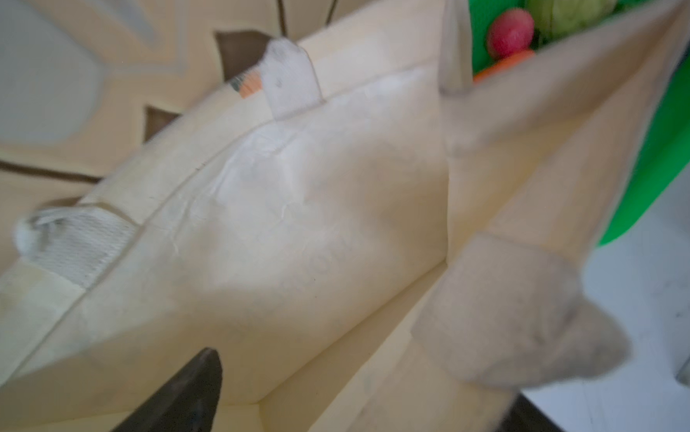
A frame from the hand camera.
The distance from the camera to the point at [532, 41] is 34.5 cm.
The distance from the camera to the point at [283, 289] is 26.4 cm.
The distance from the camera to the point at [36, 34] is 9.6 cm.
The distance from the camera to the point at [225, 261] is 21.5 cm.
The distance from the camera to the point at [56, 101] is 11.0 cm.
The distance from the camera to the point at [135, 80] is 12.8 cm.
